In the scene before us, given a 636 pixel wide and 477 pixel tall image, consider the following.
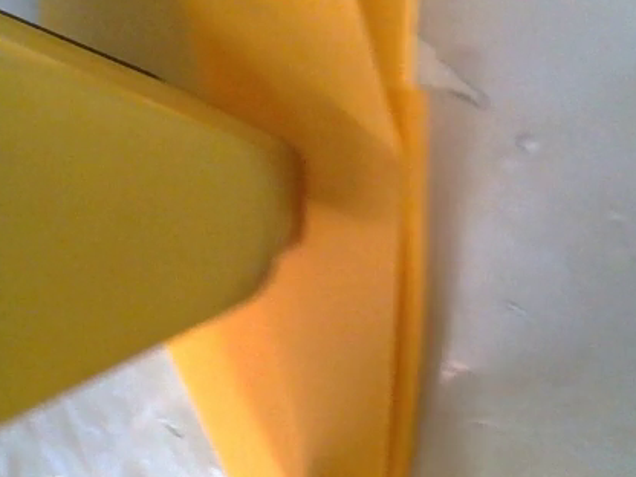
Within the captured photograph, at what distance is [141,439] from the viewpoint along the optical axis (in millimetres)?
128

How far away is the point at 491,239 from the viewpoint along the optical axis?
6.7 centimetres

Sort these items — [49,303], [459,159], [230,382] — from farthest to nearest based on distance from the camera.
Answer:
[230,382] → [459,159] → [49,303]

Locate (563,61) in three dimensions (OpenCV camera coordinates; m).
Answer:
(0.024, -0.017, 0.060)

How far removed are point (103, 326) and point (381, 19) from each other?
0.155ft

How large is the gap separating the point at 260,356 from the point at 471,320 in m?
0.038

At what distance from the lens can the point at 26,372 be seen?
4.7cm

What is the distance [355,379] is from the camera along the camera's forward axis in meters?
0.081

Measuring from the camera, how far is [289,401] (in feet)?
0.297

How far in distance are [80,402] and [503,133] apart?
12.6 cm

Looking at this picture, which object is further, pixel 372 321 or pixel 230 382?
pixel 230 382

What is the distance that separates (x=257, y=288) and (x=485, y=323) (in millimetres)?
26

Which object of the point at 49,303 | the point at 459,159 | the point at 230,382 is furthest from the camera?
the point at 230,382

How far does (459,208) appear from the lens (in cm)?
6.9

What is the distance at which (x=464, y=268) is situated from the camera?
0.070m

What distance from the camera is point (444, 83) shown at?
69mm

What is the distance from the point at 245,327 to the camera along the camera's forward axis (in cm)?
9.6

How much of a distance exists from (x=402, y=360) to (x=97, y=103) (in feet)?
0.157

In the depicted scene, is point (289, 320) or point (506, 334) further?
point (289, 320)

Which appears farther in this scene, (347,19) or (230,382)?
(230,382)

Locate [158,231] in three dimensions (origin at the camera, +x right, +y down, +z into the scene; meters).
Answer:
(-0.014, -0.001, 0.054)

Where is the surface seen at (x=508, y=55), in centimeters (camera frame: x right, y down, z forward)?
(1.9, -1.9, 6.4)
